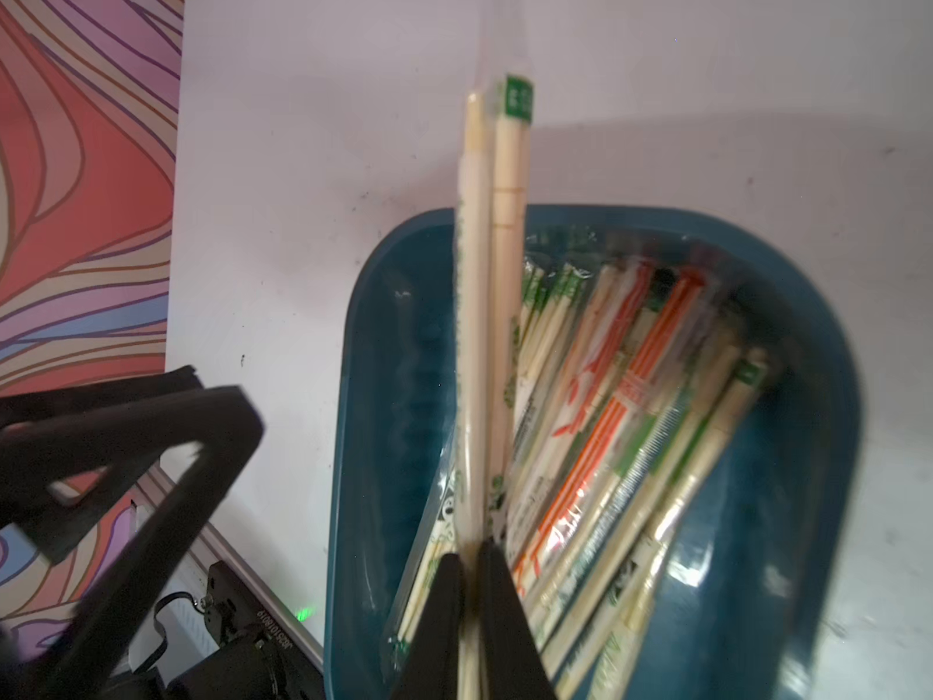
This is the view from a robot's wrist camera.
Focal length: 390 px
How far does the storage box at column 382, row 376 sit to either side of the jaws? left: 5.1 cm
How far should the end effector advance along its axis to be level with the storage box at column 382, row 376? 11.2 cm
